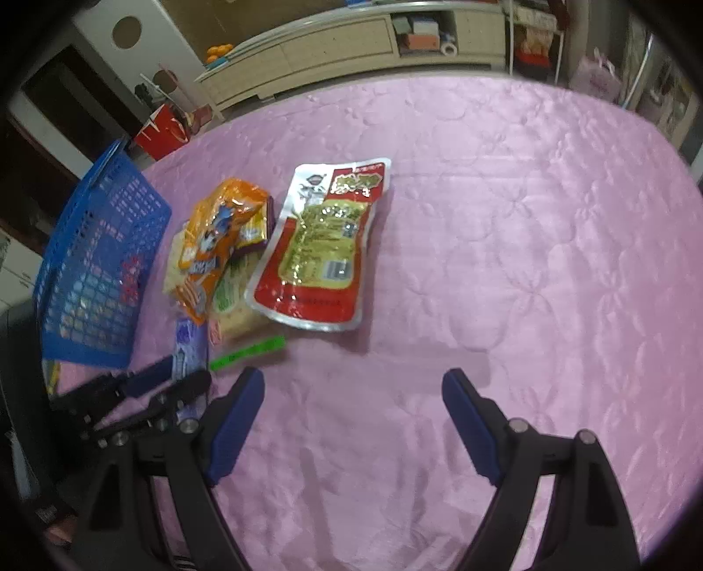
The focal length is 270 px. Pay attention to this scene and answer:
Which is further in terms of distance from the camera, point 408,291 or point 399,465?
point 408,291

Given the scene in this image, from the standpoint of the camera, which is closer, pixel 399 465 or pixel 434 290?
pixel 399 465

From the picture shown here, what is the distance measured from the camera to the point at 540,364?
0.13 m

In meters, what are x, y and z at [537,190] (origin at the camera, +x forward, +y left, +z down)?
(0.168, -0.151, -0.088)

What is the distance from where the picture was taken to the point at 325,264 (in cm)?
18.6

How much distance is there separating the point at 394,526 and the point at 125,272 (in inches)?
13.29

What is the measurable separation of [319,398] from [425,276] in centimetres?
10.3

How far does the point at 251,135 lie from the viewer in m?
0.30

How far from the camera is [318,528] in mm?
127

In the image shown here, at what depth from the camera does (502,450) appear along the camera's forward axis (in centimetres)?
6.2

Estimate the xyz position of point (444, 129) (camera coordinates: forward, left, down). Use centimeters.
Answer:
(21.4, -9.0, -16.6)

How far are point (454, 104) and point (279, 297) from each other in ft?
0.90

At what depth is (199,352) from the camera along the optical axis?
0.574 ft

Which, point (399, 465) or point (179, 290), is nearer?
point (399, 465)

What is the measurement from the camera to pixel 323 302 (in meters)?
0.17

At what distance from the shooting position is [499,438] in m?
0.07

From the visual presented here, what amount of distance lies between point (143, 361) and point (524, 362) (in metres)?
0.33

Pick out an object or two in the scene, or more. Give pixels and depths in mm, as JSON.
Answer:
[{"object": "pink tablecloth", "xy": [505, 264], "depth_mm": 158}]
